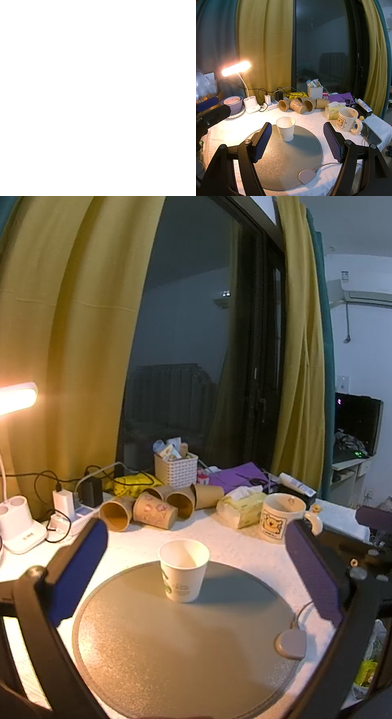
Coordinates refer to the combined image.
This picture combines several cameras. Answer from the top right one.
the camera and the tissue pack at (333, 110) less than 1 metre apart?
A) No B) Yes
B
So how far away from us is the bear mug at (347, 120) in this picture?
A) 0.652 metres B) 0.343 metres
B
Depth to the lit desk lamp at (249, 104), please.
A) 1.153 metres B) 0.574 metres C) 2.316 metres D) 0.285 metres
B
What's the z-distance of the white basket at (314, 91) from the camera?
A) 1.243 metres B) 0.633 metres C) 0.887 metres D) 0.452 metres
B
